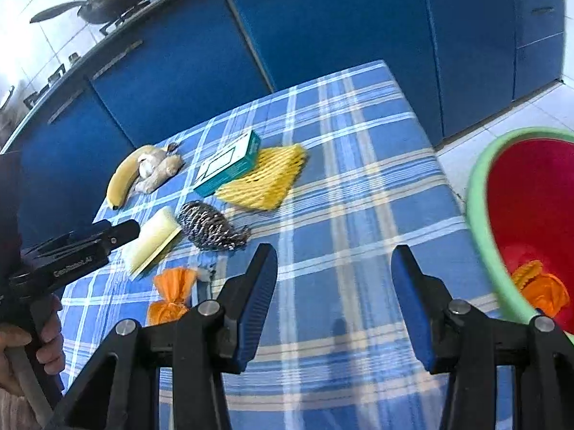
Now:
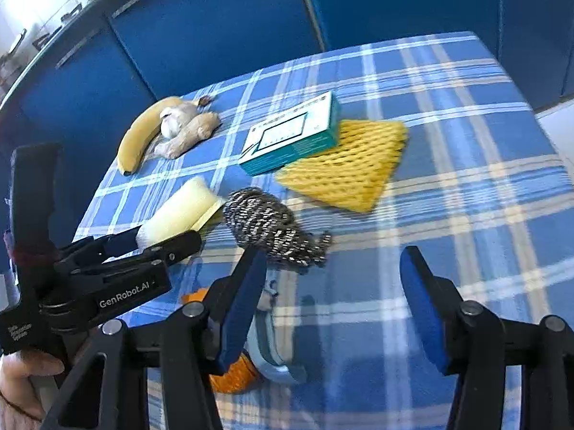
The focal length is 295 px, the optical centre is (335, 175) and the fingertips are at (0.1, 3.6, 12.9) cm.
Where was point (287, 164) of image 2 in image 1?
[223, 185]
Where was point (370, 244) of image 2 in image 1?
[275, 231]
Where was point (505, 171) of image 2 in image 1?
[378, 168]
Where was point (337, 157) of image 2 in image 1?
[256, 176]
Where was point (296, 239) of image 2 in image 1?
[223, 231]
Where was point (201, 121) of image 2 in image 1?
[169, 162]
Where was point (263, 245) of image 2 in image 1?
[201, 236]
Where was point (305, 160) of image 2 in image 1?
[235, 180]
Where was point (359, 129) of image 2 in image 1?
[271, 154]
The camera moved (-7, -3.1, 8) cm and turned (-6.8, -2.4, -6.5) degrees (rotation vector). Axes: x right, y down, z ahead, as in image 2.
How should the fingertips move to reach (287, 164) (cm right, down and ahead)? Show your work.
Match in image 1: (223, 185)
Lens distortion: too large to triangulate
Estimated depth ≈ 24.4 cm
Right of the camera = (x - centre x) × depth / focal length = (287 - 335) × 24.4 / 295 = -4.0 cm
Down from the camera = (y - centre y) × depth / focal length = (164 - 175) × 24.4 / 295 = -0.9 cm
Offset = (right, down, depth) - fingertips = (-4.0, -0.9, 24.4) - (0.1, 3.6, 12.9) = (-4.1, -4.5, 11.5) cm
Would the fingertips close on that exact spot? no
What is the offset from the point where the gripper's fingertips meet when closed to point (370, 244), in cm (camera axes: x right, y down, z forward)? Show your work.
Match in image 1: (275, 231)
Lens distortion: small
Corrected for the turn = (275, 231) rotated by (6.8, 2.4, 6.5) degrees = (285, 189)
Disparity in x = 285 - 370 = -85 px
Pixels from centre = 285 - 335 = -50 px
Depth = (focal length × move right - pixels from centre × move ahead) / disparity = (295 × (-7) - (-50) × 8) / (-85) = (-2065 - (-400)) / (-85) = -1665 / (-85) = 19.6 cm
Right of the camera ≈ 2.4 cm
Down from the camera ≈ 4.7 cm
Offset = (right, down, depth) - fingertips = (2.4, 4.7, 19.6) - (0.1, 3.6, 12.9) = (2.3, 1.1, 6.7) cm
Would the fingertips close on that exact spot? no
